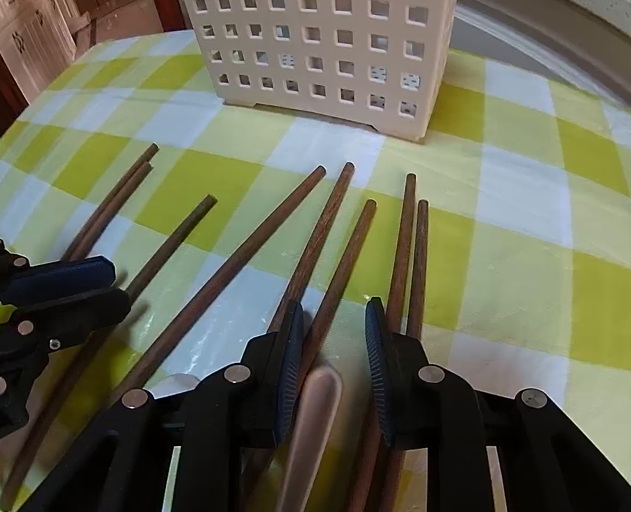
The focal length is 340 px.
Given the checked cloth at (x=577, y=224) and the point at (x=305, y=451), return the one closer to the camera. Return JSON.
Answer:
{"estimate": "point at (x=305, y=451)"}
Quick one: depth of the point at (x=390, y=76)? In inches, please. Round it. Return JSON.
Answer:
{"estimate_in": 6}
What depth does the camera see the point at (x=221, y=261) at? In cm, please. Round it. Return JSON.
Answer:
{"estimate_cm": 15}
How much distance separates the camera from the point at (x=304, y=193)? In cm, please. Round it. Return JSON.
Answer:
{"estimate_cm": 16}
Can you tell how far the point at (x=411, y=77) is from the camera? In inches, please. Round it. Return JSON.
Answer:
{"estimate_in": 5}
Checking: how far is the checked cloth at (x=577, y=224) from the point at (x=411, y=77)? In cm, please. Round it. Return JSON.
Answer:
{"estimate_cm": 12}
